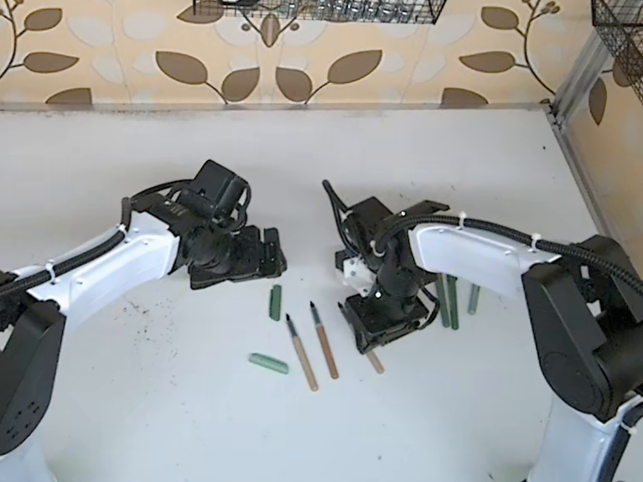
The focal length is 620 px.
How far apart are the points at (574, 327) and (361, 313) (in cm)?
35.5
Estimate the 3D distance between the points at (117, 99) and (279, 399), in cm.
68.3
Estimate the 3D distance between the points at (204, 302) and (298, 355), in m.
0.168
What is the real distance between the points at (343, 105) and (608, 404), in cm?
83.2
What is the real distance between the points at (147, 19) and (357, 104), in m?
0.455
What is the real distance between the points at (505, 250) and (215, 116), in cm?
73.9
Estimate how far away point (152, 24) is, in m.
1.126
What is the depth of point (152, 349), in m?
0.926
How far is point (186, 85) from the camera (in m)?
1.251
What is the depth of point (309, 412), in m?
0.864
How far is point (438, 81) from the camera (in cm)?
122.0
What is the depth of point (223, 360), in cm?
90.1
